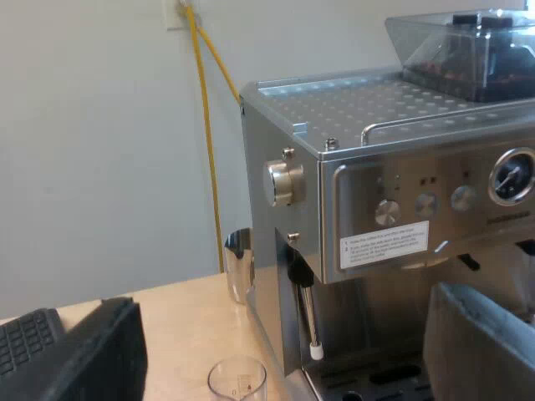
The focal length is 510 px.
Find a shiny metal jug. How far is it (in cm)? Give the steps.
Position in the image: (238, 265)
Edges: (237, 229), (242, 303)
Size in the image = sqrt((242 - 237)^2 + (303 - 229)^2) = 74 px
Actual size: about 10.8 cm
Depth = focal length * actual size / size in the image = 510 * 10.8 / 74 = 74.4 cm
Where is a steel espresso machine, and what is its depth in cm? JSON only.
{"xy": [393, 216], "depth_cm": 35.8}
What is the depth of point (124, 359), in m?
0.104
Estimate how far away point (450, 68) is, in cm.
45.4
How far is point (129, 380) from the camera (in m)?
0.107
